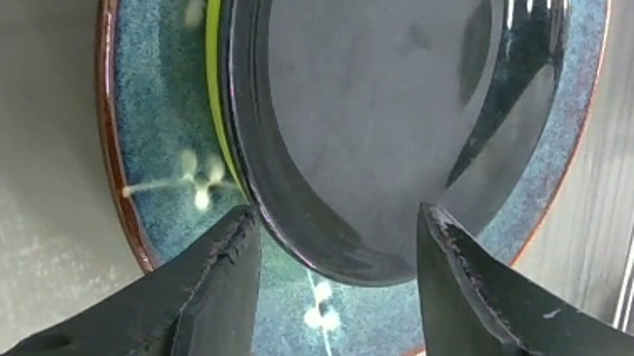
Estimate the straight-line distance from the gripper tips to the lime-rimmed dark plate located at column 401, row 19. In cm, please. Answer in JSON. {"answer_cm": 7.4}
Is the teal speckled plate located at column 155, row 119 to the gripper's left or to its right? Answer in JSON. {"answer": "left"}
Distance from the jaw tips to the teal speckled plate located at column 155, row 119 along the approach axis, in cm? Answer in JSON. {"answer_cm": 1.6}
